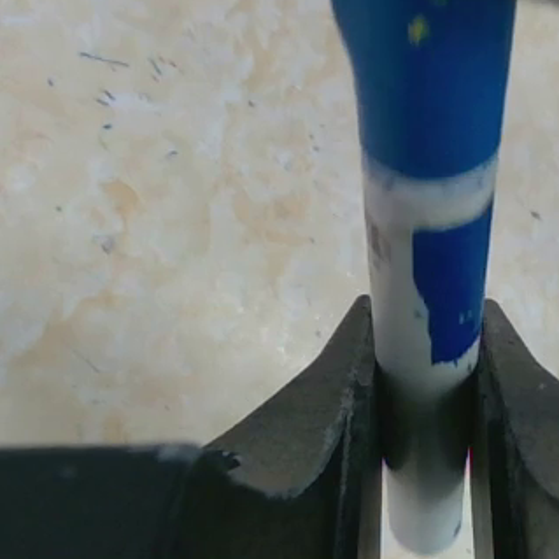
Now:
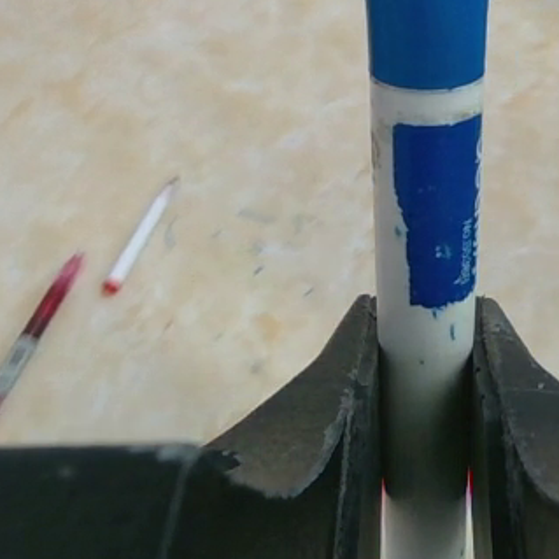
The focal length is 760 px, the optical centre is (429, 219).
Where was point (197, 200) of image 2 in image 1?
[22, 37]
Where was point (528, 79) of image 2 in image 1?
out of view
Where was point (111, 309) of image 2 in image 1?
out of view
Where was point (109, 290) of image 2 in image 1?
out of view
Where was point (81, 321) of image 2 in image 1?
out of view
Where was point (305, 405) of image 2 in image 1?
on the gripper
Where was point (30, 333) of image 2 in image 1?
out of view
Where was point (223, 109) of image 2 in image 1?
out of view
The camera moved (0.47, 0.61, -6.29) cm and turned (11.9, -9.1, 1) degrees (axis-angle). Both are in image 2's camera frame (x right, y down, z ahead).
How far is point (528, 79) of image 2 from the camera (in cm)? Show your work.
In image 1: out of view, so can't triangulate
Depth by eye ≈ 62.0 cm
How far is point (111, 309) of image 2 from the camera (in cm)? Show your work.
In image 1: out of view, so can't triangulate
Depth by eye ≈ 43.2 cm
